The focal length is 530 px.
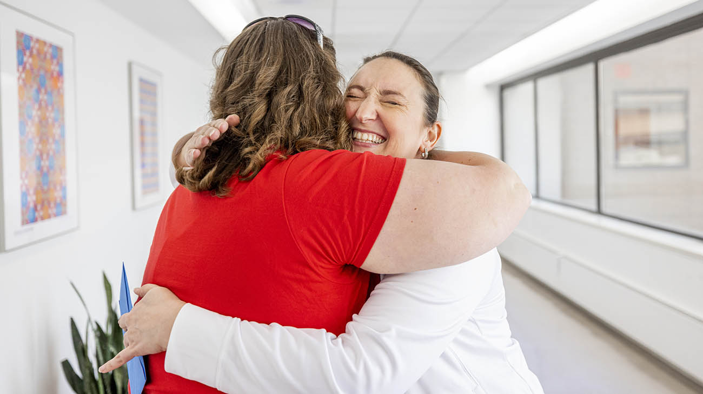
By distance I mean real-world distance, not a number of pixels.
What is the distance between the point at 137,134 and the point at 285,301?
11.9 feet

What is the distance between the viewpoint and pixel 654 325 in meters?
3.93

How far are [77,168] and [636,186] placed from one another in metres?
5.75

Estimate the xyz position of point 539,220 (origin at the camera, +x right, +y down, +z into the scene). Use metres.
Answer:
(2.32, 0.29, 6.52)

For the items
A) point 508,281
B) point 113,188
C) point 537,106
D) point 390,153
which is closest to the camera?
point 390,153

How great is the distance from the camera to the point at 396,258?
88 cm

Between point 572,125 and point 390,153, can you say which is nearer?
point 390,153

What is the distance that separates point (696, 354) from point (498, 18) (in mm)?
3236

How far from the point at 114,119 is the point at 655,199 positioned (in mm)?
5510

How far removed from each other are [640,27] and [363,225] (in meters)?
4.40

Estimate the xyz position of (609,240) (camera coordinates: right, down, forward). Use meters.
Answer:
(2.32, 0.39, 4.76)

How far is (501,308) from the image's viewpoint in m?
1.19

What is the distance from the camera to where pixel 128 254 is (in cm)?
404

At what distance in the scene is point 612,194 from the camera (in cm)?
625

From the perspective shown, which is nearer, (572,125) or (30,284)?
(30,284)

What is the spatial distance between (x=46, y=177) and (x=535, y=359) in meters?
3.52

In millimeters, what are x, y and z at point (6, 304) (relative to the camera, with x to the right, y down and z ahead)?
(-1551, 481, 2375)

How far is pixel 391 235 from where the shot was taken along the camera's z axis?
2.82 ft

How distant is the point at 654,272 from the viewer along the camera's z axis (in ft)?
13.4

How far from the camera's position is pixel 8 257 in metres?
2.39

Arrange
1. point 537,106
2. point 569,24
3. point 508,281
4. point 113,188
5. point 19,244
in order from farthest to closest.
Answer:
point 537,106, point 508,281, point 569,24, point 113,188, point 19,244

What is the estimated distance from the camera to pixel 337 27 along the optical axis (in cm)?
537

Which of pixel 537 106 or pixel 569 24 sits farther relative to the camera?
pixel 537 106
